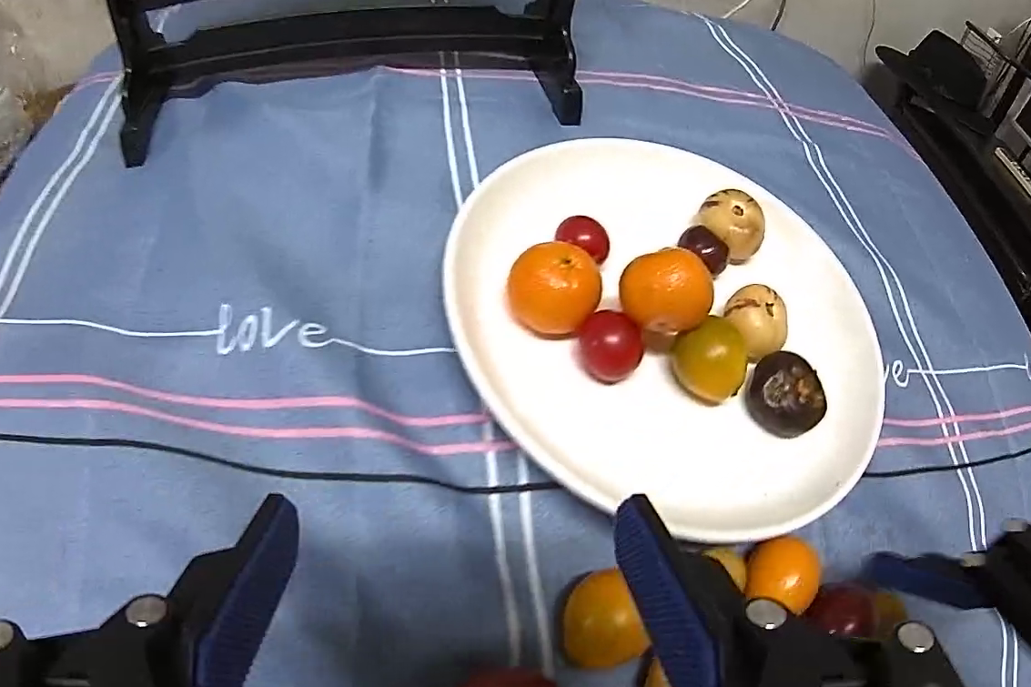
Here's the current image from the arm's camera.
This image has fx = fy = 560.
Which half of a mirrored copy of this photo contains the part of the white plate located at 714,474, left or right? left
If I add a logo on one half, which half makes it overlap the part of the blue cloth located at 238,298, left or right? left
